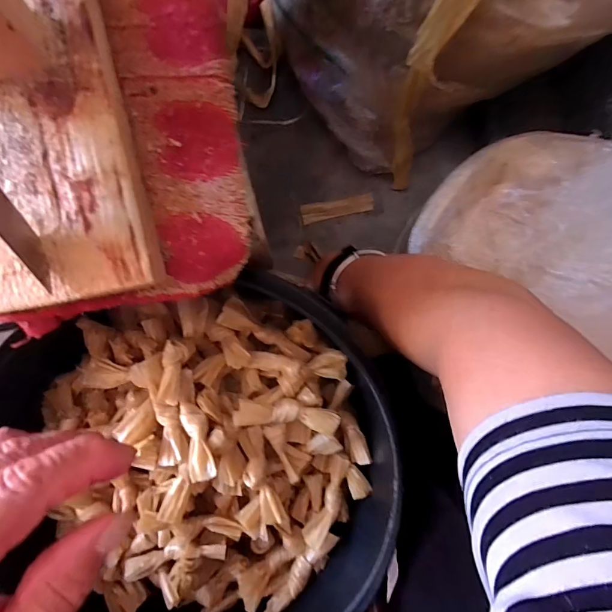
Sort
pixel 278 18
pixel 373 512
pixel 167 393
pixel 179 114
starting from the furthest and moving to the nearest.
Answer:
pixel 278 18 > pixel 373 512 > pixel 167 393 > pixel 179 114

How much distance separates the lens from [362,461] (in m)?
0.325

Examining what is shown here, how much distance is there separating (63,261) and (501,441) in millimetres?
190

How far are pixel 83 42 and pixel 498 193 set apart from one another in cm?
28.6

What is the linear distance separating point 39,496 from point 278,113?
23.57 inches

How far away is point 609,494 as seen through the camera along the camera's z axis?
0.123 metres

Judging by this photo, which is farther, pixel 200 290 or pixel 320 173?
pixel 320 173

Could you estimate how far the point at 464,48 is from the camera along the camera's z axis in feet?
1.208

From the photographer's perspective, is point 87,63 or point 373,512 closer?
point 87,63

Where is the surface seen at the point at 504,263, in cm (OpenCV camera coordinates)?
(15.2, -3.3, 28.8)

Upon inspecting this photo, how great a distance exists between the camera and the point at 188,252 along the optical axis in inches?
6.51

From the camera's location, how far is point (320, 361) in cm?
29.7

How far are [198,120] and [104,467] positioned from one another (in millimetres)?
143

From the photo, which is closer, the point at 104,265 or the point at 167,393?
the point at 104,265

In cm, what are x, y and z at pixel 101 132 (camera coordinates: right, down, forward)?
(-7.7, -6.5, 14.2)

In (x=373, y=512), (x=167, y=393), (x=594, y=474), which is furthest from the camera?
(x=373, y=512)

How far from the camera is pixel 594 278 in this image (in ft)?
0.857

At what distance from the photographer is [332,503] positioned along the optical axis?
1.065 ft

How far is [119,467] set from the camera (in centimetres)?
15.3

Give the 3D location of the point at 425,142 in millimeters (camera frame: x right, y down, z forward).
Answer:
(189, -260, 598)

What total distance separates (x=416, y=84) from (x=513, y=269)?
0.854 ft

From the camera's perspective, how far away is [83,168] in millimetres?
142

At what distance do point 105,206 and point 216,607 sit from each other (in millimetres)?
335
